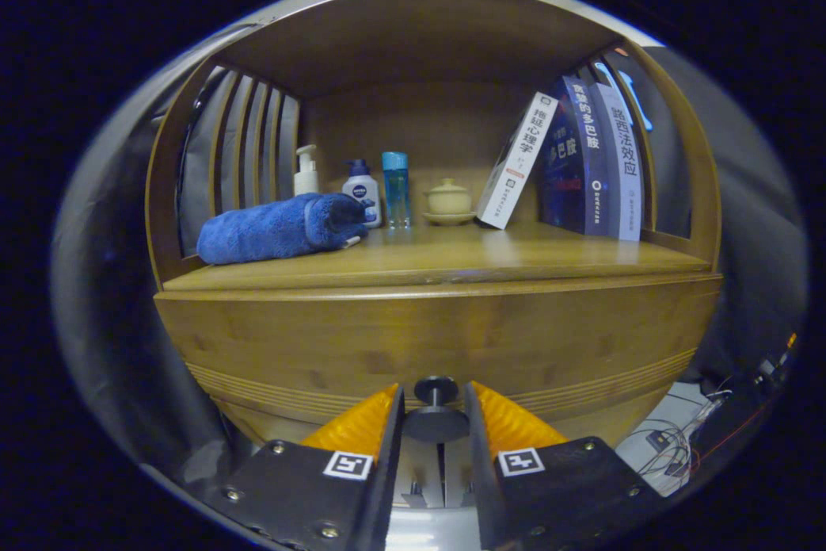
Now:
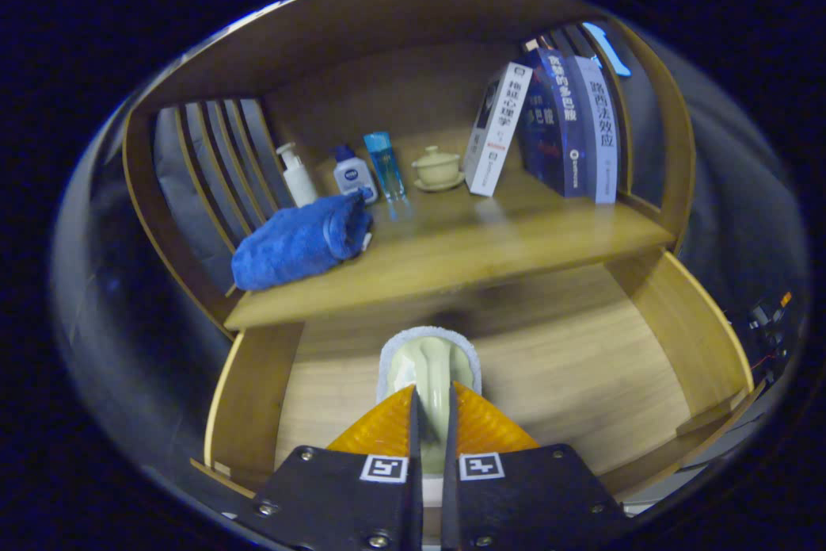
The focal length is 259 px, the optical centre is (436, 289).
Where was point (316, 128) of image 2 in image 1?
[341, 144]
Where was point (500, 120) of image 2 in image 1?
[522, 146]
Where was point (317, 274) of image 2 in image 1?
[283, 257]
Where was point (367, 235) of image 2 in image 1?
[354, 237]
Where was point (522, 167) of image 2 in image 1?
[538, 219]
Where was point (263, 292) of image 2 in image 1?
[222, 266]
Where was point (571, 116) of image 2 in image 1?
[593, 143]
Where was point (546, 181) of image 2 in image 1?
[564, 225]
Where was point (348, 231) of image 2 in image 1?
[333, 217]
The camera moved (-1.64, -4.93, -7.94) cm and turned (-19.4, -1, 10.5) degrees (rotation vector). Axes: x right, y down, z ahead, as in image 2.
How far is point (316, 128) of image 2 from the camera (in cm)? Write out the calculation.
Match in image 1: (341, 144)
Lens distortion: too large to triangulate
Estimated depth: about 36.5 cm
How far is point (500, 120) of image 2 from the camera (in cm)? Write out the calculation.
Match in image 1: (522, 146)
Lens distortion: too large to triangulate
Estimated depth: about 25.8 cm
